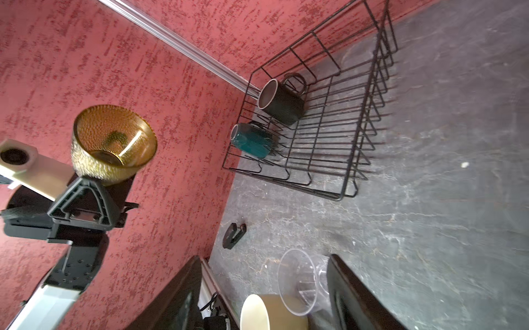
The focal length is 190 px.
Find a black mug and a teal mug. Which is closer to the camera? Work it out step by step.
Black mug: at (281, 102), depth ≈ 46.4 cm
Teal mug: at (251, 140), depth ≈ 53.7 cm
Depths: 46.4 < 53.7
Closer to the camera: black mug
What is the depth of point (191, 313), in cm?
8.4
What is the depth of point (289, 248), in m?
0.43
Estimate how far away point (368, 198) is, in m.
0.33
